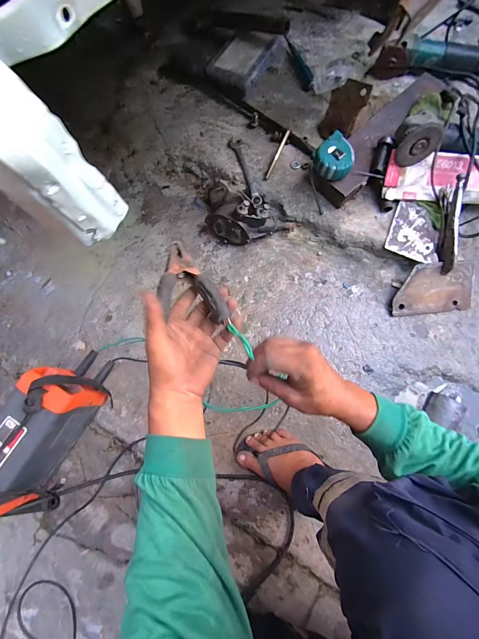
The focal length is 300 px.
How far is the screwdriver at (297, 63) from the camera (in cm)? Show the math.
Opposite edges: (284, 35), (312, 90)
True size across the view: about 17.5 cm
Size in pixels = sqrt((312 - 284)^2 + (90 - 35)^2) = 62 px
Distance from the camera = focal length * true size / size in pixels = 300 * 17.5 / 62 = 84.7 cm
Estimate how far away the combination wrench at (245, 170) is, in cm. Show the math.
Opposite edges: (232, 139), (261, 205)
True size across the view: about 18.6 cm
Size in pixels = sqrt((261 - 232)^2 + (205 - 139)^2) = 72 px
Distance from the camera = focal length * true size / size in pixels = 300 * 18.6 / 72 = 77.5 cm
